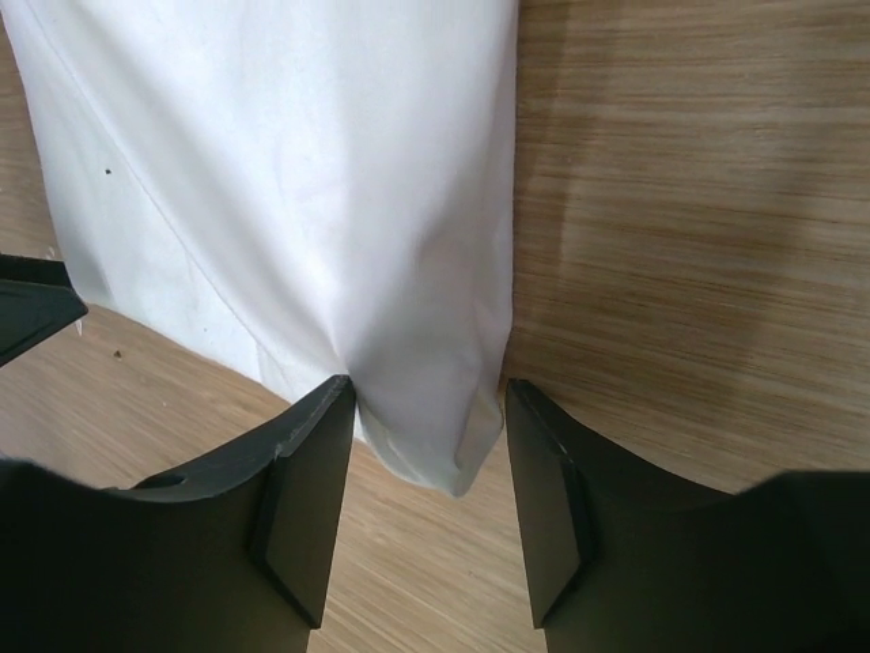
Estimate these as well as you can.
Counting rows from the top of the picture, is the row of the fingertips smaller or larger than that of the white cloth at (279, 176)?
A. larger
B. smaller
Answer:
A.
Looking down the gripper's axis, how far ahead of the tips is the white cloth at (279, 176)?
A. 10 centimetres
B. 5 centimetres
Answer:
B.
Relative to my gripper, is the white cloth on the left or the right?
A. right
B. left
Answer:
B.
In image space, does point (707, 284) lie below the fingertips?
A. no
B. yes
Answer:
A.
